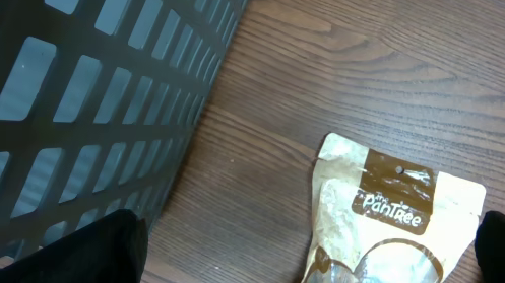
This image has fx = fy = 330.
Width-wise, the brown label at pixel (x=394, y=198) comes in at 7 cm.
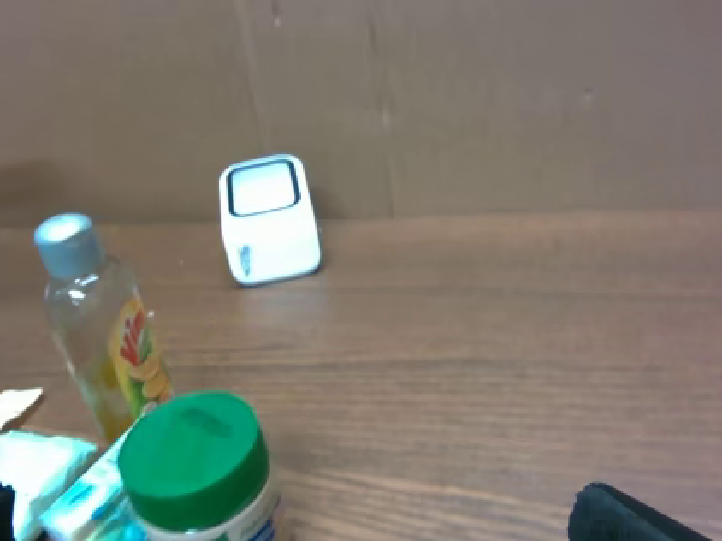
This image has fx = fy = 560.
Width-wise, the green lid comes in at 6 cm.
